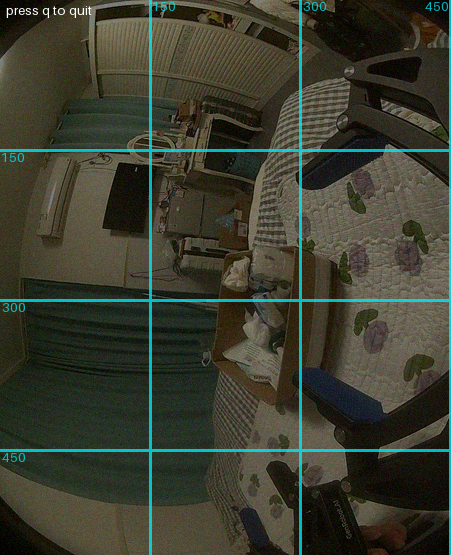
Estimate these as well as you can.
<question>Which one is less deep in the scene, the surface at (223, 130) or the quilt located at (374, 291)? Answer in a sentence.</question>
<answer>Comparing the surface at (223, 130) with the quilt located at (374, 291), the nearer to the camera is the quilt located at (374, 291).</answer>
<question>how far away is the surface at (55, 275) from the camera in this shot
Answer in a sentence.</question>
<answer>From where the picture was taken, the surface at (55, 275) is about 160cm away.</answer>
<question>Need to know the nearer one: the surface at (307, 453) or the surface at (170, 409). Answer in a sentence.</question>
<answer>Of the surface at (170, 409) and the surface at (307, 453), the one nearer the lens is the surface at (307, 453).</answer>
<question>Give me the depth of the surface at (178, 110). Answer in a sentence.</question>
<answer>From the viewpoint of this photo, the surface at (178, 110) is 165cm away.</answer>
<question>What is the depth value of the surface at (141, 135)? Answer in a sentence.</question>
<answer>The camera sees the surface at (141, 135) at a depth of 172cm.</answer>
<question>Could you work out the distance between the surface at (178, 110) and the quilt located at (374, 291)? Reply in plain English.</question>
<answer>Straight-line distance, the surface at (178, 110) to the quilt located at (374, 291): 235cm.</answer>
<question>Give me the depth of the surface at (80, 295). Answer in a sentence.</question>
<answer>The camera depth at the surface at (80, 295) is 173cm.</answer>
